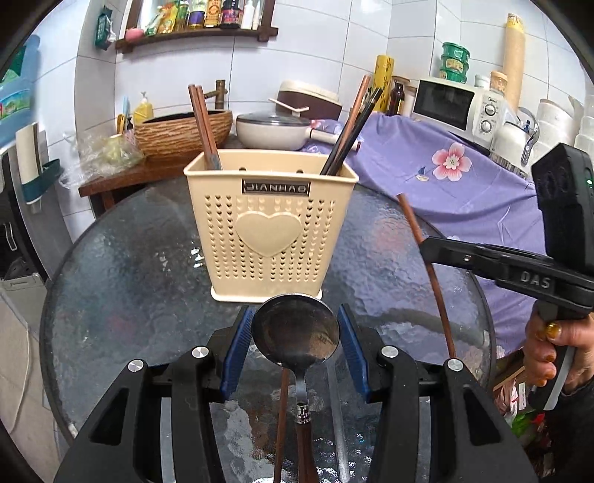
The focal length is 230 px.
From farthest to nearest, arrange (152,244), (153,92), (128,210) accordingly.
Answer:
1. (153,92)
2. (128,210)
3. (152,244)

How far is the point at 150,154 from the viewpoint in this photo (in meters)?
0.623

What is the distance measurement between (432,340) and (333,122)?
33.60 inches

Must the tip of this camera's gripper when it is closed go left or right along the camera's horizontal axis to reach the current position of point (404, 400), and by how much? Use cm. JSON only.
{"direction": "right", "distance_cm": 3.3}

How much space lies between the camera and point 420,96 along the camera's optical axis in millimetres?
774

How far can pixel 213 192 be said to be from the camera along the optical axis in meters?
0.169

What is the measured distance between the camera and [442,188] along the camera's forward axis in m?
0.656

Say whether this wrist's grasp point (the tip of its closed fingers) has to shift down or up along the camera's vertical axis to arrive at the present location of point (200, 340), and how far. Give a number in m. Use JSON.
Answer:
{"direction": "down", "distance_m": 0.061}

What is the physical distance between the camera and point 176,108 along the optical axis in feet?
2.702

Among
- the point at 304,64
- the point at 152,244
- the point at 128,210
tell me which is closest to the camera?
the point at 152,244

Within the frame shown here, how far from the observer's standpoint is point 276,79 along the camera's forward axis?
910 mm

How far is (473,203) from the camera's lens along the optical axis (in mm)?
551

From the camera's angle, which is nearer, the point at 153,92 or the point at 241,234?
the point at 241,234

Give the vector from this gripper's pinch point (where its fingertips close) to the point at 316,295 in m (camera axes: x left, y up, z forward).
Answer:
(-0.024, -0.019, 0.138)

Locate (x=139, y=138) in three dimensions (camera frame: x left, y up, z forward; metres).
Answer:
(0.536, 0.380, 0.574)

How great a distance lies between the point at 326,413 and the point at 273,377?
62 mm

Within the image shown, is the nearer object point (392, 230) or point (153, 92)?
point (392, 230)

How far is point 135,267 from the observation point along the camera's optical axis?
0.907ft

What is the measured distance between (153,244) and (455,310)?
1.599 ft

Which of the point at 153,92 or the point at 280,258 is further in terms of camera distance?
the point at 153,92

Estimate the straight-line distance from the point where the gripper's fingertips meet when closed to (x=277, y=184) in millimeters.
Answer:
95

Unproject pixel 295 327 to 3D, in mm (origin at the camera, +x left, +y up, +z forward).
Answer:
(1, -41, 115)

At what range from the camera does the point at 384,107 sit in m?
0.986

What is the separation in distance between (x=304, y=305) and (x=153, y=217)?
0.399m

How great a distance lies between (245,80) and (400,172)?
0.836m

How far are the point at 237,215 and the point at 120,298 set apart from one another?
0.209m

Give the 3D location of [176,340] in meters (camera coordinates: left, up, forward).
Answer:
(0.129, -0.096, 0.206)
